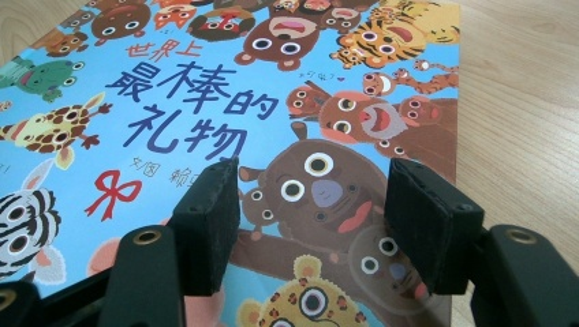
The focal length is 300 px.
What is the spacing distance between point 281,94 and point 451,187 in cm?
9.7

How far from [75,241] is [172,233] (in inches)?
2.94

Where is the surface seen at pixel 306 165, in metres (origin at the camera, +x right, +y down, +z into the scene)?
(0.007, 0.001, 0.123)

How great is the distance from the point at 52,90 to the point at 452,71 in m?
0.22

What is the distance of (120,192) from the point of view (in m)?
0.12

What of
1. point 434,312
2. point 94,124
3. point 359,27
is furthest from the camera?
point 359,27

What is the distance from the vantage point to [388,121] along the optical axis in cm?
13.3

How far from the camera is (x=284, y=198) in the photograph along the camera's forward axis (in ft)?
0.38

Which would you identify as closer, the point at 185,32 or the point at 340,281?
the point at 340,281

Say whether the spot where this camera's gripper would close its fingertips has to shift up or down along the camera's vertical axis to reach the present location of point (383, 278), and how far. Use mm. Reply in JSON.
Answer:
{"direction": "down", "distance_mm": 31}

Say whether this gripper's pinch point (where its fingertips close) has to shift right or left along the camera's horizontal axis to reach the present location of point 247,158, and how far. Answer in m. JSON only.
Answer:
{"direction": "left", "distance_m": 0.027}

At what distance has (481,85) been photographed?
0.17m

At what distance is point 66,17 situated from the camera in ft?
0.87

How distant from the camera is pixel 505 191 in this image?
0.13 metres

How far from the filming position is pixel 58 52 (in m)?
0.19

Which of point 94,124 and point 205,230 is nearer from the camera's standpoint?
point 205,230

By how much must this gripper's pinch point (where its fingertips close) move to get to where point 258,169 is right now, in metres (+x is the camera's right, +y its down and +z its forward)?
(-0.021, -0.004, 0.012)

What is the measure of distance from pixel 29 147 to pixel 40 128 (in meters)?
0.01

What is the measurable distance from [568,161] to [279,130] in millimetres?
135

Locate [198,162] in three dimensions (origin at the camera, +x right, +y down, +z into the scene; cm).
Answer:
(-3.9, 0.0, 12.9)

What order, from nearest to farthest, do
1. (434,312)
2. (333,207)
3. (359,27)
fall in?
(434,312)
(333,207)
(359,27)

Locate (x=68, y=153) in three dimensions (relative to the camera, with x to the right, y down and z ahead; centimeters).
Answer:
(-10.4, -0.5, 14.0)

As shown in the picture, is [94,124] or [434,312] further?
[94,124]

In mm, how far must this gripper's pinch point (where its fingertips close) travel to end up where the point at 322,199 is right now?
9

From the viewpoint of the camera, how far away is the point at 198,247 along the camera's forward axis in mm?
68

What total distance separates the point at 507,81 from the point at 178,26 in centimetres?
20.7

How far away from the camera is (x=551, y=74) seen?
0.557 feet
